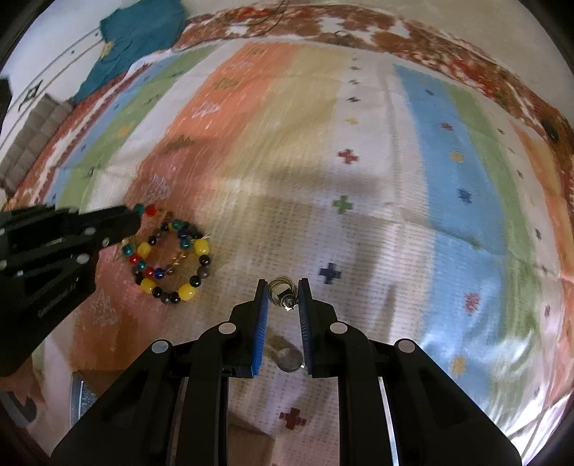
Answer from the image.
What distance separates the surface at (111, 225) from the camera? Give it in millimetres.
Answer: Roughly 106 millimetres
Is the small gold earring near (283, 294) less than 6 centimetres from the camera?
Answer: No
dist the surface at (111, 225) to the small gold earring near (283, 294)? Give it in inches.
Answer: Roughly 4.6 inches
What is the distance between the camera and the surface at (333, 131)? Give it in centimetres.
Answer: Roughly 21.5 centimetres
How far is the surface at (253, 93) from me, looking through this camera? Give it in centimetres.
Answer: Roughly 25.5 centimetres
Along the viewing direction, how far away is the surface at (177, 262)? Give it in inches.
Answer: Roughly 6.7 inches
